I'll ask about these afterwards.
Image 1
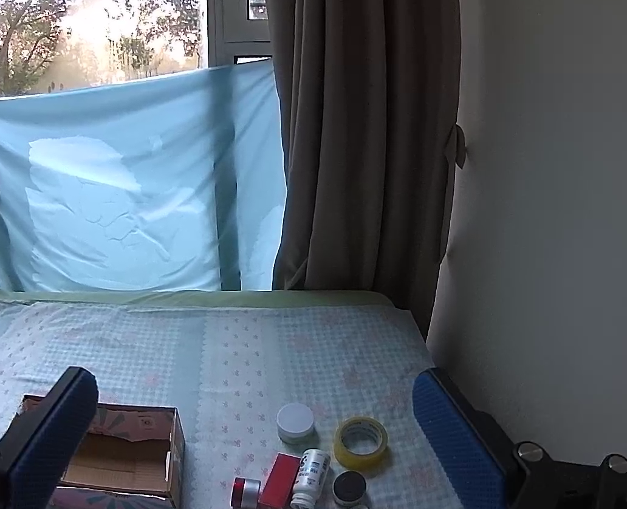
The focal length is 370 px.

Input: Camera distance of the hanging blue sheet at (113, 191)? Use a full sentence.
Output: Seen from the camera, the hanging blue sheet at (113, 191) lies at a depth of 1.110 meters.
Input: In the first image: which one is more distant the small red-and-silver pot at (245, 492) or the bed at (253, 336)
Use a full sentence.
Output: Between the small red-and-silver pot at (245, 492) and the bed at (253, 336), the greater distance from the camera belongs to the bed.
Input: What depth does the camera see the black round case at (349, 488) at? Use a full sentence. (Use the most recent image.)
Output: By my estimate, the black round case at (349, 488) is 0.513 meters from the camera.
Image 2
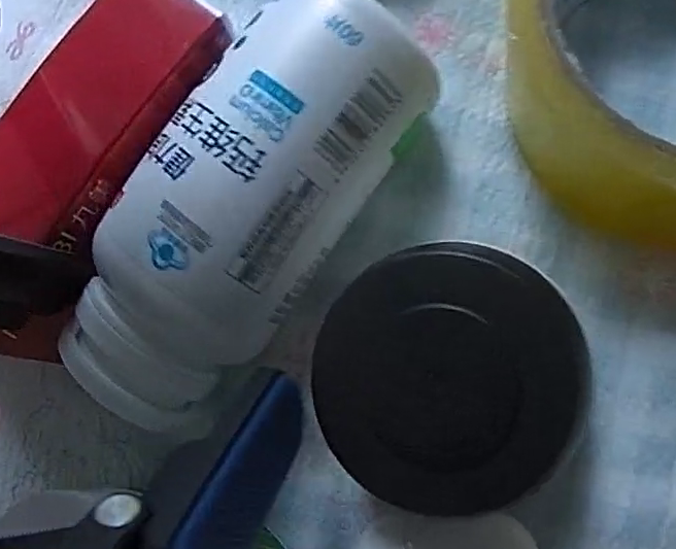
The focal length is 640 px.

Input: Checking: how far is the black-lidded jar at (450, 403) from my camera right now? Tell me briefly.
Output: The black-lidded jar at (450, 403) sits 0.124 meters from the camera.
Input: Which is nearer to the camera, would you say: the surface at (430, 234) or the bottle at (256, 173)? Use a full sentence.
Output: When the surface at (430, 234) and the bottle at (256, 173) are compared by distance to the camera, the closer is the bottle at (256, 173).
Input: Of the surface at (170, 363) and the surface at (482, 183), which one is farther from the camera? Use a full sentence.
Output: Given the surface at (482, 183) and the surface at (170, 363), the farther one from the lens is the surface at (482, 183).
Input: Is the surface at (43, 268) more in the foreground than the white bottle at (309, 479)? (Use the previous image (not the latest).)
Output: No.
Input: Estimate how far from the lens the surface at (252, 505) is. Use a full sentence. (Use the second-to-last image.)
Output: Measured from the camera, the surface at (252, 505) is 0.485 meters away.
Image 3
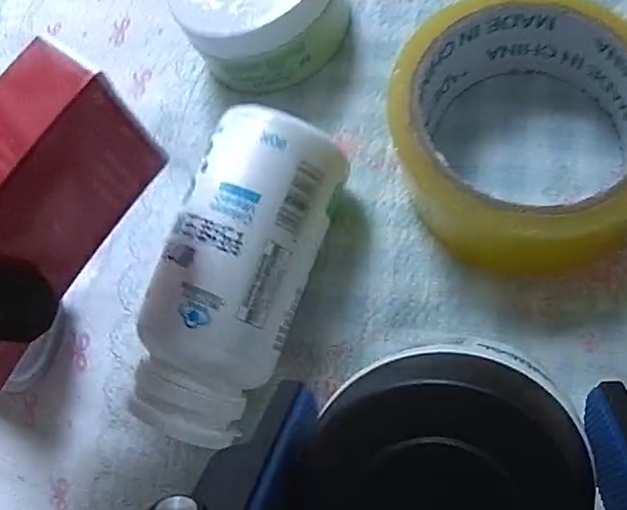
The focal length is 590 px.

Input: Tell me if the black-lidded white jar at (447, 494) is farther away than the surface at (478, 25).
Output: No.
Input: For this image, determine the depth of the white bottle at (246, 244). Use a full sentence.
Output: Relative to the camera, the white bottle at (246, 244) sits at a depth of 0.181 meters.
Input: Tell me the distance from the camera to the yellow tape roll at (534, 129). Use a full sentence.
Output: Seen from the camera, the yellow tape roll at (534, 129) lies at a depth of 0.211 meters.
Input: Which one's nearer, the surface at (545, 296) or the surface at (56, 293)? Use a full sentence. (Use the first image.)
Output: Between the surface at (545, 296) and the surface at (56, 293), the one closer to the camera is the surface at (545, 296).
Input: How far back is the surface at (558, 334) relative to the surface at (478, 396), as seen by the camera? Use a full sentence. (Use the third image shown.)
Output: The distance from the camera to the surface at (558, 334) exceeds that to the surface at (478, 396) by 0.097 meters.
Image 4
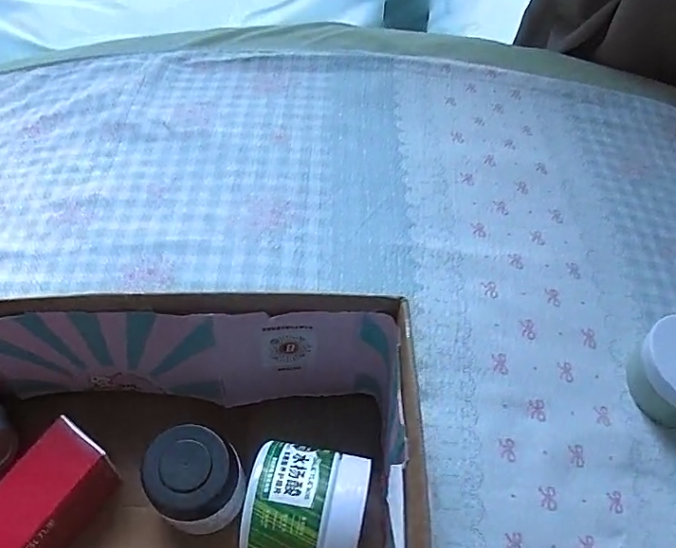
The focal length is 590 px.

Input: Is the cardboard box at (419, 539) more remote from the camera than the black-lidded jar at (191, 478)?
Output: No.
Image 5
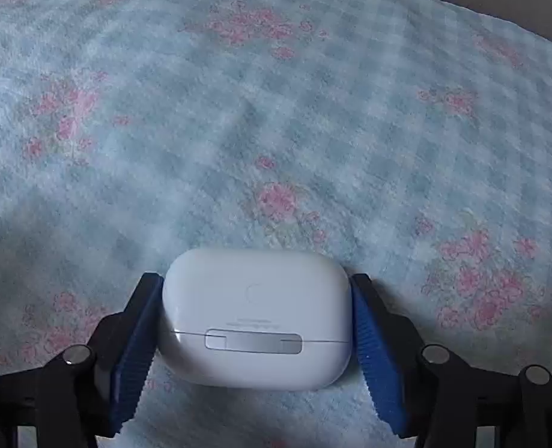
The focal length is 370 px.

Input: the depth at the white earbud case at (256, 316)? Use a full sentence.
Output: The white earbud case at (256, 316) sits 0.103 meters from the camera.
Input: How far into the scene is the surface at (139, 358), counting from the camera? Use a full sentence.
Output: Looking through the camera, the surface at (139, 358) is about 0.085 meters away.
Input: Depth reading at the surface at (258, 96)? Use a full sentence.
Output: The surface at (258, 96) has a depth from the camera of 0.150 meters.
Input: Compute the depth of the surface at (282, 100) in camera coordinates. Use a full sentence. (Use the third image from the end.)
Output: By my estimate, the surface at (282, 100) is 0.244 meters from the camera.
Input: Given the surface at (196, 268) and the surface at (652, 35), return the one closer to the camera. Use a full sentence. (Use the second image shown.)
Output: Of the surface at (196, 268) and the surface at (652, 35), the camera is closer to the surface at (196, 268).
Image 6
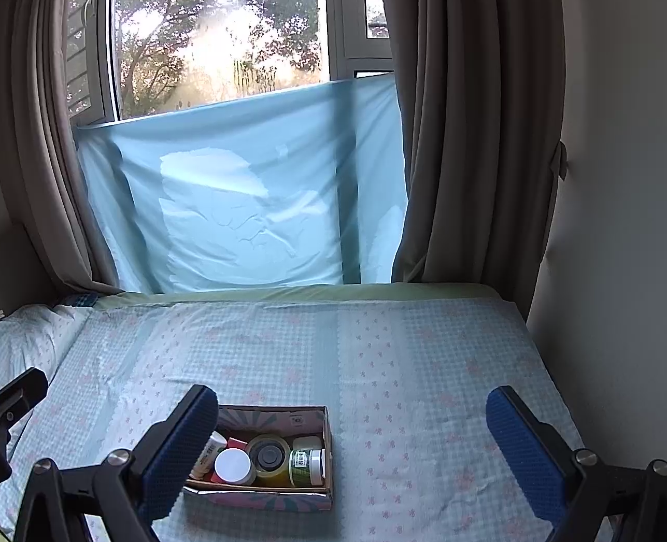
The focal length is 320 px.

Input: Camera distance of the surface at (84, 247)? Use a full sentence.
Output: The distance from the camera to the surface at (84, 247) is 1.008 meters.
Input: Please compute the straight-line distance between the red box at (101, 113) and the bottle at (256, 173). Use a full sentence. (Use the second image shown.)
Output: The distance from the red box at (101, 113) to the bottle at (256, 173) is 0.049 meters.
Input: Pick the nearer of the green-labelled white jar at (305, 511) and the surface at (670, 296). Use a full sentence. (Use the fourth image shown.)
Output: Between the green-labelled white jar at (305, 511) and the surface at (670, 296), the one closer to the camera is the green-labelled white jar at (305, 511).
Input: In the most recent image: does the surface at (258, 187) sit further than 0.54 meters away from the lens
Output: Yes.
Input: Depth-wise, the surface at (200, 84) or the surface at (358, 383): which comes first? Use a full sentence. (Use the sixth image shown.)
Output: Of the surface at (358, 383) and the surface at (200, 84), the one nearer the lens is the surface at (358, 383).
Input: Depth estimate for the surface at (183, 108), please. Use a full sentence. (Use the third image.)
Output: The range from the camera to the surface at (183, 108) is 0.259 meters.
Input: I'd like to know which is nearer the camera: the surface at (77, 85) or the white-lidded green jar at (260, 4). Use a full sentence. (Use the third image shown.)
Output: The surface at (77, 85) and the white-lidded green jar at (260, 4) differ in depth, and the closer of them is the surface at (77, 85).
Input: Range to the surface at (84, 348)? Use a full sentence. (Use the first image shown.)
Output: Measured from the camera, the surface at (84, 348) is 0.778 meters away.
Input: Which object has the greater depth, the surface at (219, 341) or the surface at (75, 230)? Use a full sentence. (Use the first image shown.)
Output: From the camera's viewpoint, the farther of the surface at (219, 341) and the surface at (75, 230) is the surface at (75, 230).
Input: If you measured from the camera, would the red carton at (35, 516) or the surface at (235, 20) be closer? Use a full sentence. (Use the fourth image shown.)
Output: Of the red carton at (35, 516) and the surface at (235, 20), the lower depth value goes to the red carton at (35, 516).
